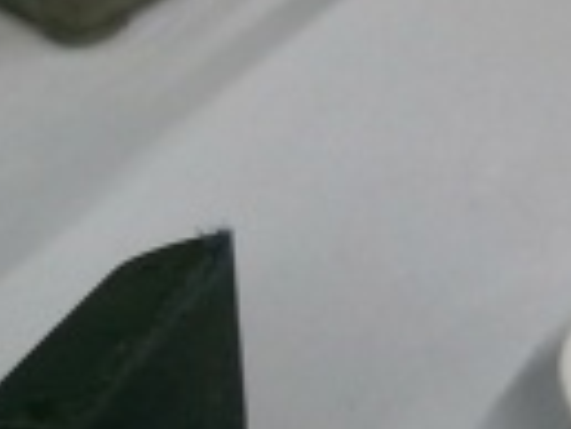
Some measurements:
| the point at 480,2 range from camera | 0.234 m |
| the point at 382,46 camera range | 0.224 m |
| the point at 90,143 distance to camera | 0.207 m |
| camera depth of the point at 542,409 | 0.160 m |
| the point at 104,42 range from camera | 0.227 m |
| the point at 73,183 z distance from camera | 0.200 m |
